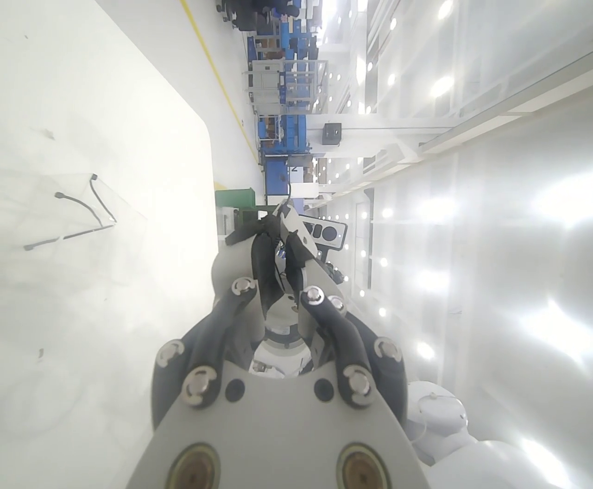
Of pixel (391, 371) and pixel (439, 359), the camera is farther from pixel (439, 359).
Looking through the camera, pixel (210, 289) is about 62.5 centimetres away.
From where the picture was taken, pixel (41, 54) is about 19.9 centimetres away.
In terms of distance to the camera, between pixel (290, 326) and pixel (258, 50) the larger belongs to pixel (258, 50).
The image puts pixel (470, 210) at a depth of 415.0 centimetres.
A string stretched from pixel (210, 289) to pixel (41, 54) would measure 53.4 centimetres.
